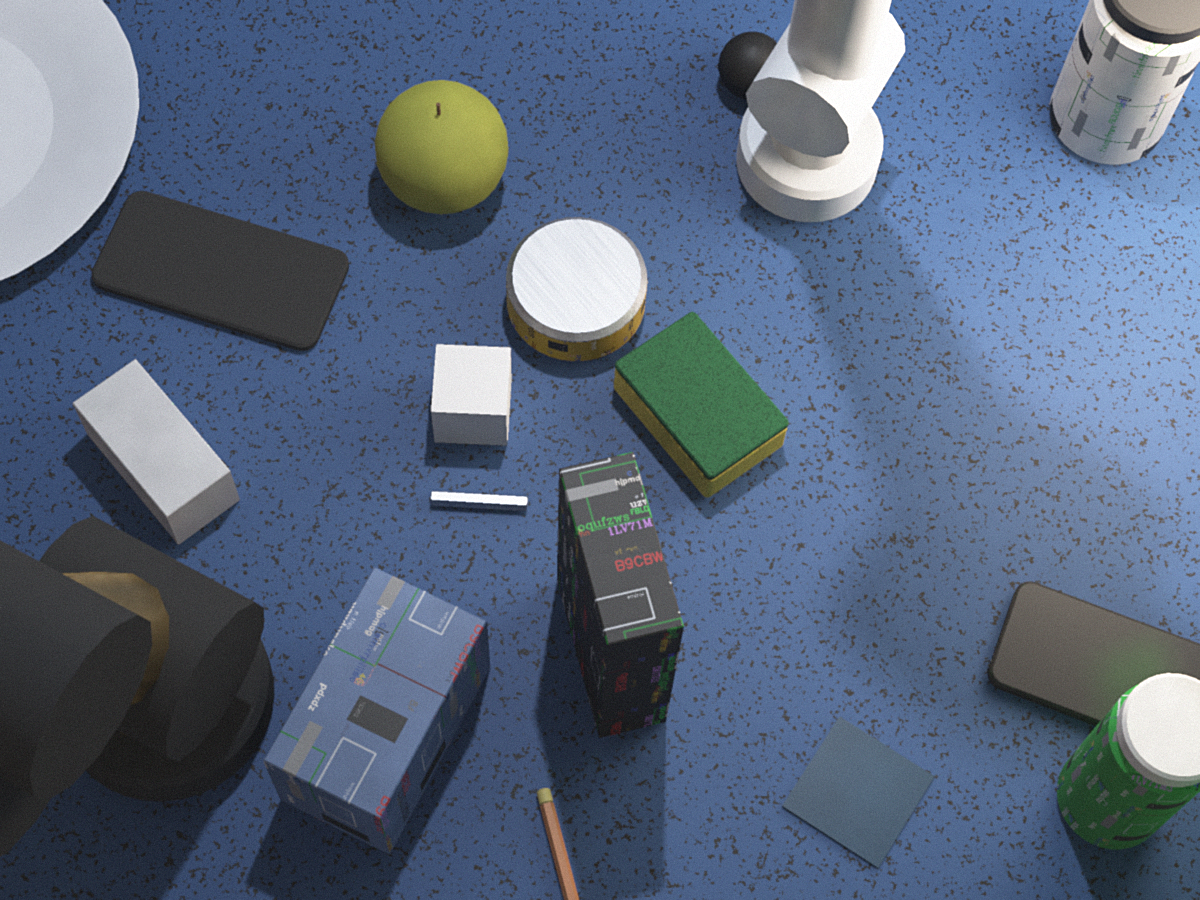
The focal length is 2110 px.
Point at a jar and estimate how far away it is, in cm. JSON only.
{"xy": [1135, 764], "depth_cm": 105.0}
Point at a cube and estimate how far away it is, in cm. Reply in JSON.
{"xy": [471, 394], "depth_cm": 122.4}
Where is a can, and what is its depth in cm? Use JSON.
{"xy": [576, 289], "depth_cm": 126.3}
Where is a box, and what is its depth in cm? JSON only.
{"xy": [617, 594], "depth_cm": 104.7}
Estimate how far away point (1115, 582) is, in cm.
123.3
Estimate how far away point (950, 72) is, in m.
1.374
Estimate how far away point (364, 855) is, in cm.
115.7
